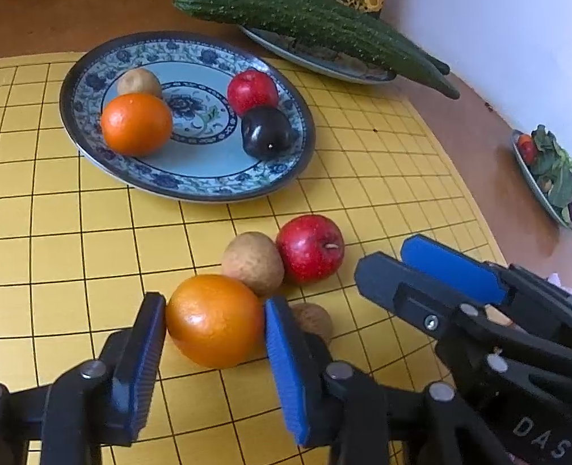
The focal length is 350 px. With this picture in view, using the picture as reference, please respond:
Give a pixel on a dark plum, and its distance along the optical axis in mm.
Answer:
[267, 132], 169 mm

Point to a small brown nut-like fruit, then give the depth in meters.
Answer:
(312,319), 0.134 meters

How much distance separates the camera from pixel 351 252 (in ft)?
0.611

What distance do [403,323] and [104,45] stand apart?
0.242 metres

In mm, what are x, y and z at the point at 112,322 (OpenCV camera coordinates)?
(-65, 36, 118)

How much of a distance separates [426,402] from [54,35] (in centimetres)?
30.7

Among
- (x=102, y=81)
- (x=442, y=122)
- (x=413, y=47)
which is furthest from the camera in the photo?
(x=442, y=122)

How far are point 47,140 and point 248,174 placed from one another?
108mm

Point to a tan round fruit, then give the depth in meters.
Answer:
(252, 263), 0.133 meters

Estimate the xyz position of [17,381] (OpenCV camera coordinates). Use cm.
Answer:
(-9.4, 5.8, 9.0)

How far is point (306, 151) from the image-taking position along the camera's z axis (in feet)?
0.621

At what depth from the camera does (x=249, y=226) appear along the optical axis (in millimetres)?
167

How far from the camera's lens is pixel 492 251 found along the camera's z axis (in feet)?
0.831

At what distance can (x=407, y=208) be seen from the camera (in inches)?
8.97

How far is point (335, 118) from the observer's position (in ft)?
0.812

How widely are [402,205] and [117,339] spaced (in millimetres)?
194

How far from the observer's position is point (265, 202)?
0.180 m

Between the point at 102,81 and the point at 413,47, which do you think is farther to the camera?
the point at 413,47

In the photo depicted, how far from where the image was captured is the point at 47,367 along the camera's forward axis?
9.8 cm

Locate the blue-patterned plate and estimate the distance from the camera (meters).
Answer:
(204,189), 0.157 meters

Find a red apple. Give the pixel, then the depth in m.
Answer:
[311,248], 0.143 m

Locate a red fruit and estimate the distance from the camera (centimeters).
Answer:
(252,91), 17.9 centimeters

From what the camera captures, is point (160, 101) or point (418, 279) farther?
point (160, 101)
